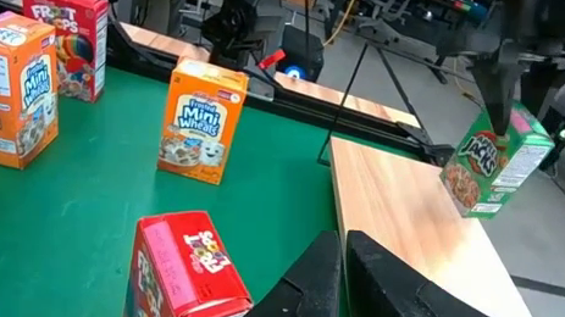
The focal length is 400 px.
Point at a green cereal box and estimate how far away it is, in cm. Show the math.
Pixel: (492, 162)
Edge pixels: (455, 203), (530, 115)
Span in pixels = √((530 − 455)² + (203 − 115)²) = 116 px
Physical span ≈ 13.1 cm
Depth = focal length × physical span / span in pixels = 400 × 13.1 / 116 = 45.2 cm
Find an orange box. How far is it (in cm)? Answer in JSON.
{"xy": [4, 53], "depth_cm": 30.7}
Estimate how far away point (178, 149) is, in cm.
42.6
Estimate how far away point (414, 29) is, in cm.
437.0
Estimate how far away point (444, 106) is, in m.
3.616
